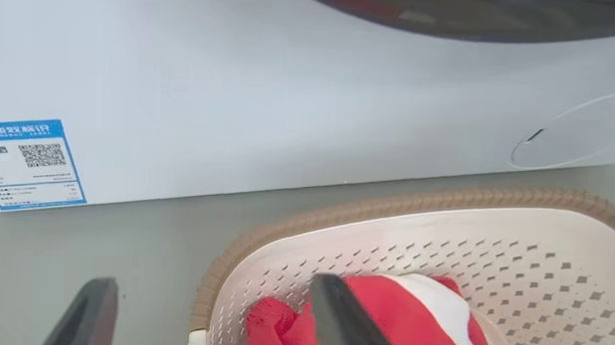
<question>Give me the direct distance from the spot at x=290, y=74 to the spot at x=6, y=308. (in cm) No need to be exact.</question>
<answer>30 centimeters</answer>
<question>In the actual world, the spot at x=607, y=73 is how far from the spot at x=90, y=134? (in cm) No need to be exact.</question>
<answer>34 centimeters</answer>
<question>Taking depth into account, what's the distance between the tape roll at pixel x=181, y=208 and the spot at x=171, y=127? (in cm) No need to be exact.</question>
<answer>I don't see any tape roll in this image.</answer>
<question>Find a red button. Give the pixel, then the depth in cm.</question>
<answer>I don't see the red button anywhere in the frame.</answer>
